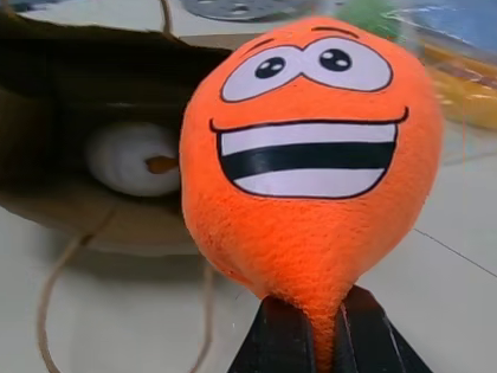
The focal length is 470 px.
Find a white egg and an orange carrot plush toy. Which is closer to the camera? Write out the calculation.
White egg: pixel (133, 158), depth ≈ 29.9 cm
Orange carrot plush toy: pixel (311, 134), depth ≈ 10.1 cm
Compare the depths: 10.1 < 29.9
Answer: orange carrot plush toy
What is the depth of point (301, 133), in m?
0.101
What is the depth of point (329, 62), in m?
0.114
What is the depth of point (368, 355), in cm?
7.2
